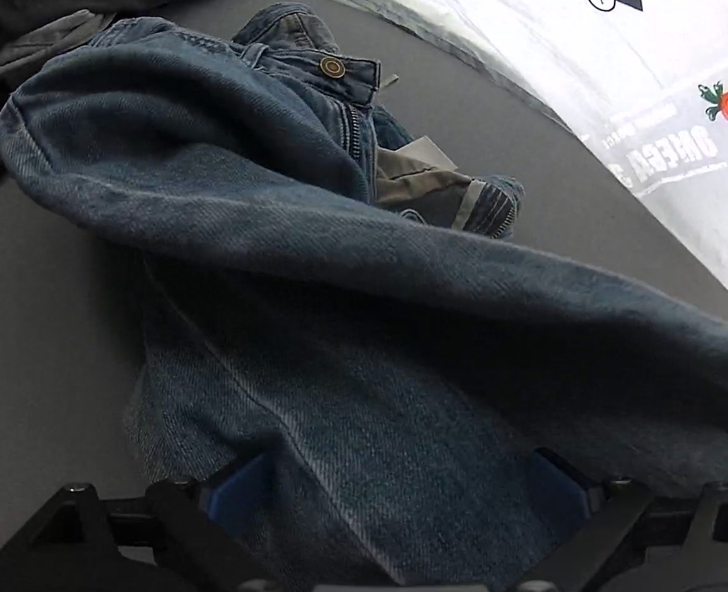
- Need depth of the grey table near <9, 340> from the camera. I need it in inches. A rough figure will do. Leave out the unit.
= 8
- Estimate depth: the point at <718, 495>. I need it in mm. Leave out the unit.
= 73
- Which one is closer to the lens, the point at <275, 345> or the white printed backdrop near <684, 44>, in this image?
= point at <275, 345>
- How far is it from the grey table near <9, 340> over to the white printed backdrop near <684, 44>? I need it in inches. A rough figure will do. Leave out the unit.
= 19
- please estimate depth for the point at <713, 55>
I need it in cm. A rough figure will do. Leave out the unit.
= 26
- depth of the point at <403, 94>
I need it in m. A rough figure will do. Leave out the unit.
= 0.38
